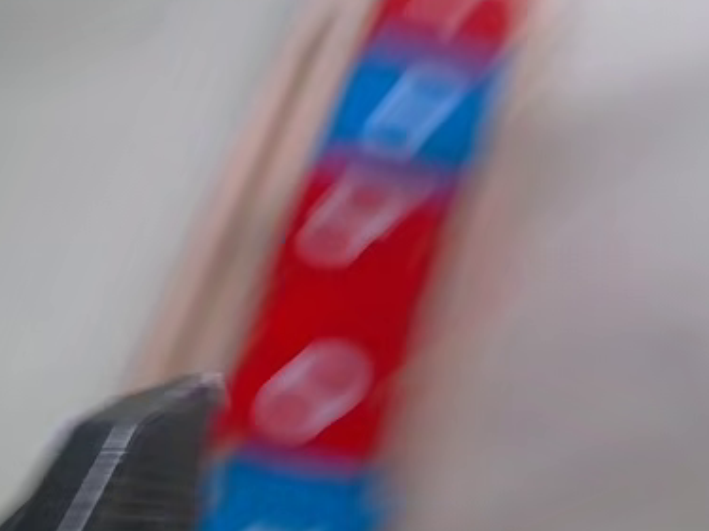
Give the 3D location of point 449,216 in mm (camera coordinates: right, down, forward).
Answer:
(19, -9, 146)

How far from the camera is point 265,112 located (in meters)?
0.159

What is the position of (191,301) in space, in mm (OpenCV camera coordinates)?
(-31, 7, 146)

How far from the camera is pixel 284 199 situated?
0.151m

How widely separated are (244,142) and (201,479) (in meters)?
0.085

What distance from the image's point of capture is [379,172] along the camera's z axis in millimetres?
150

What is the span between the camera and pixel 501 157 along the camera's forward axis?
15.1 cm

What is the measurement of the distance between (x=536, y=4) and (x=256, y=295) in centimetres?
8.7

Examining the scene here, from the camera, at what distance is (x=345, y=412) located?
0.132 metres

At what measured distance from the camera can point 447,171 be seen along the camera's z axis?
5.91 inches

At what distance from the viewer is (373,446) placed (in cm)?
13.0

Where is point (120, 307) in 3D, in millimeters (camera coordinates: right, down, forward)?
(-45, 8, 147)

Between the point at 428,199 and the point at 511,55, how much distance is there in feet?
0.124

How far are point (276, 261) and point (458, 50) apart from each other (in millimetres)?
60

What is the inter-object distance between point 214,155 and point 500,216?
0.059 m

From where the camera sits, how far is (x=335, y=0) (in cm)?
16.7

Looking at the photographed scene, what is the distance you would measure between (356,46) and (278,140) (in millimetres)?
27

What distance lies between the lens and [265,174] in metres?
0.154
